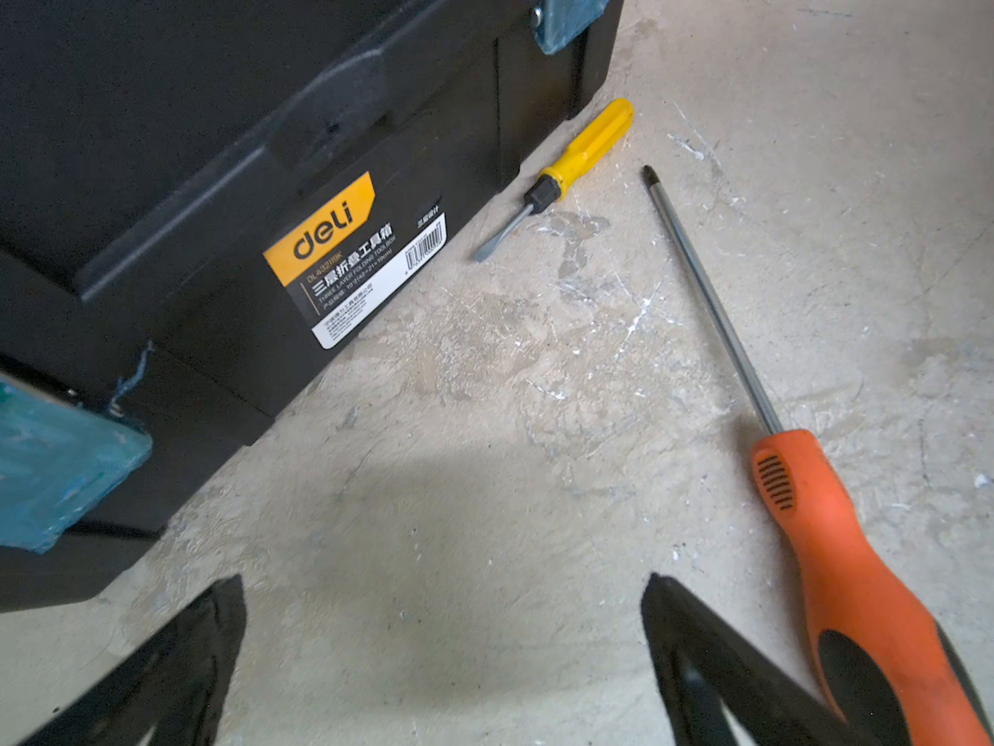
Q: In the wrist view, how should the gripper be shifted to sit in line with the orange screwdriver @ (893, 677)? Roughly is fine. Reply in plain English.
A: Roughly 123 millimetres right and 35 millimetres down.
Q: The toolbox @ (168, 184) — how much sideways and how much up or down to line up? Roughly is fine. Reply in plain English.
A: Adjust 74 millimetres left and 78 millimetres up.
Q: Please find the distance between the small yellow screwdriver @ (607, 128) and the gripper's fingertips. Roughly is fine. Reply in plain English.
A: My estimate: 241 millimetres.
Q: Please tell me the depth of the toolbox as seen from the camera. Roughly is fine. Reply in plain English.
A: Roughly 110 millimetres.
